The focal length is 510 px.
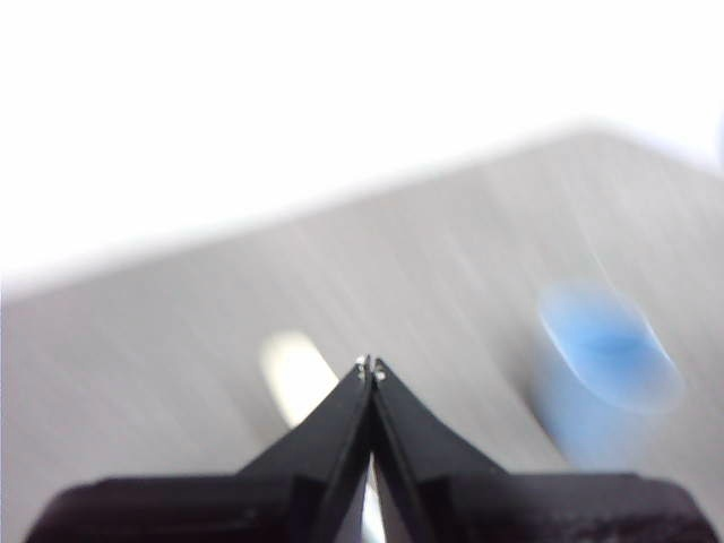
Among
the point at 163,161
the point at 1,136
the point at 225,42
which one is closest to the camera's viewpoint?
the point at 1,136

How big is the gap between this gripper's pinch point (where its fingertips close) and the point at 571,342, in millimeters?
317

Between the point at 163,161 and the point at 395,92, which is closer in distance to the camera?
the point at 163,161

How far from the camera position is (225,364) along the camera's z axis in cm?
52.0

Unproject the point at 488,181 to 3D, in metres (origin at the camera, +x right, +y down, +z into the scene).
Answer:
(0.185, -0.143, 0.810)

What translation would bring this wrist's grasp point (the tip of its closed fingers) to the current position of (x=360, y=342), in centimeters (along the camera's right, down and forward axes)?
(-1.1, 4.8, 41.5)

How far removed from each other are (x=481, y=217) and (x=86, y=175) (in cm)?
50.9

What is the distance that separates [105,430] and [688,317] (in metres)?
0.611

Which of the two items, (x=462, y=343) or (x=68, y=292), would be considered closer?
(x=462, y=343)

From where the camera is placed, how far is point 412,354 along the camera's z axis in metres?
0.535

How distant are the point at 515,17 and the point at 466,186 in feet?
0.867

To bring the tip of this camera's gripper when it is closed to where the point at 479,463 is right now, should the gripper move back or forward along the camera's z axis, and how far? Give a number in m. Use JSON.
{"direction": "back", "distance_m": 0.051}

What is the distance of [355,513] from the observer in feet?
0.354

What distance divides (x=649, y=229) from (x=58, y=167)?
29.63 inches

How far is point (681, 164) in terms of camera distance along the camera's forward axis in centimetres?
86.2

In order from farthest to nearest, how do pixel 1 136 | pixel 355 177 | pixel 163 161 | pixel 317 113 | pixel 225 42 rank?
pixel 355 177
pixel 317 113
pixel 163 161
pixel 225 42
pixel 1 136

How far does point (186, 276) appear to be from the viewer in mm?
633

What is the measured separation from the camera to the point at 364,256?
66.8 centimetres

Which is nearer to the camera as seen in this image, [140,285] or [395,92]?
[140,285]

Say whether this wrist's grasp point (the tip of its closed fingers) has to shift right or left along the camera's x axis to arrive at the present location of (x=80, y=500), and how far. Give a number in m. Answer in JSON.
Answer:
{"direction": "left", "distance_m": 0.030}

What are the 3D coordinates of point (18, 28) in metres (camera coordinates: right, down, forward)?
(-0.339, -0.235, 0.492)

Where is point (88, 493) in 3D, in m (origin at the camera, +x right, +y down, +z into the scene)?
(-0.030, 0.024, 0.055)

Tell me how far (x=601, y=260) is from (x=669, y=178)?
28.2 cm

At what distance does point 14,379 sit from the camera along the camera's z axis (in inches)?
19.83

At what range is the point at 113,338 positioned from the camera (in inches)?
21.62

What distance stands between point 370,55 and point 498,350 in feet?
1.412

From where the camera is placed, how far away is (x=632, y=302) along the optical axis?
1.971ft
